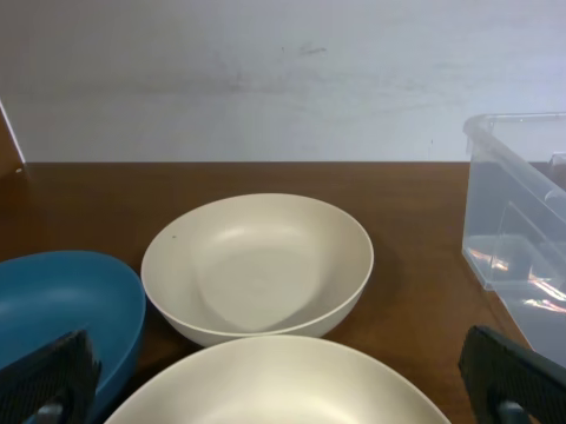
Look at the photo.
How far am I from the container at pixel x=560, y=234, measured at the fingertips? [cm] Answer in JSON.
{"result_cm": 22.4}
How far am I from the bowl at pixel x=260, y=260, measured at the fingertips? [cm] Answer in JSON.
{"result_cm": 30.6}
